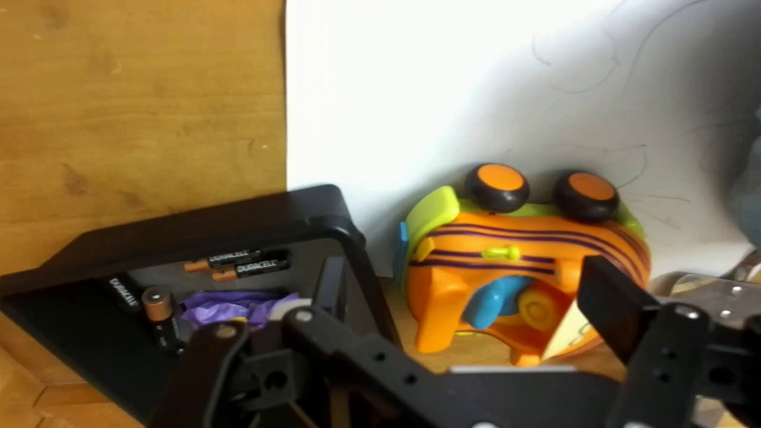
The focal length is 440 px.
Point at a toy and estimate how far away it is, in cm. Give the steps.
Pixel: (492, 250)
Edge pixels: (395, 254), (648, 277)
Apparent size = √((648 - 395)² + (277 - 254)²) = 254 px
Physical size ≈ 11.2 cm
Distance from the camera = focal length · physical size / apparent size = 440 · 11.2 / 254 = 19.4 cm
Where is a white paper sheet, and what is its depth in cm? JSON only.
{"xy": [603, 87], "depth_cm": 18.4}
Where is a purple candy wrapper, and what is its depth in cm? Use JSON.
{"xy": [212, 307], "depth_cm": 24.4}
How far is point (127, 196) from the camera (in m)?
0.221
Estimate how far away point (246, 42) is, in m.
0.173
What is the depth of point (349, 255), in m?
0.180
